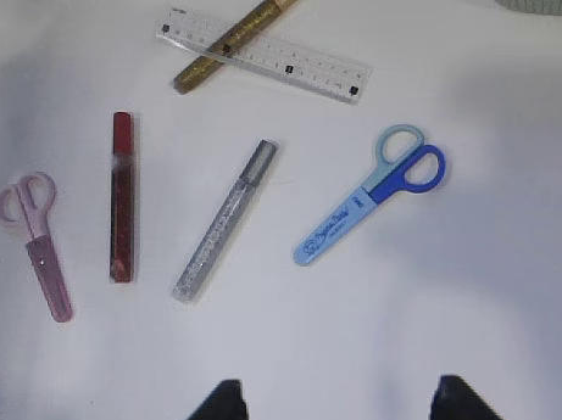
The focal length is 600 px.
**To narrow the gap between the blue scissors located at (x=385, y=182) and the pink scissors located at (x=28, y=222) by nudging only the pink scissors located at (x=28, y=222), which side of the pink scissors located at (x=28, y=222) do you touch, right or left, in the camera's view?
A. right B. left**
B

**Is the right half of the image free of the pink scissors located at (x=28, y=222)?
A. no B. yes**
B

